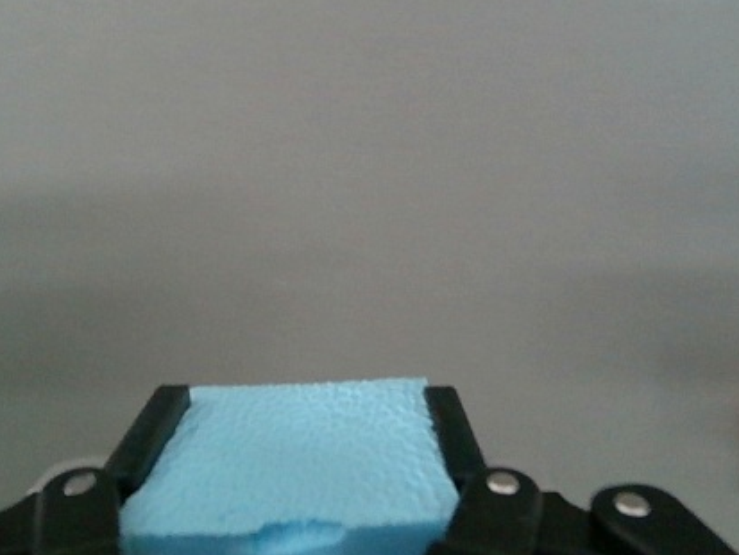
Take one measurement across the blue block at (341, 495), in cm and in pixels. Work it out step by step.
True span ~ 5.6 cm
Opposite edges: (135, 495), (457, 495)
Apparent span = 457 - 135 = 322 px
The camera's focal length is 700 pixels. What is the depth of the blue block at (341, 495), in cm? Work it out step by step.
Distance = focal length * true span / apparent span = 700 * 5.6 / 322 = 12.2 cm
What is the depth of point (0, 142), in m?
0.452
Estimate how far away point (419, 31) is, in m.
0.418
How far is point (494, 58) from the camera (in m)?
0.420
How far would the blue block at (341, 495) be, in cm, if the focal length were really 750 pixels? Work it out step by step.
Distance = focal length * true span / apparent span = 750 * 5.6 / 322 = 13.0 cm
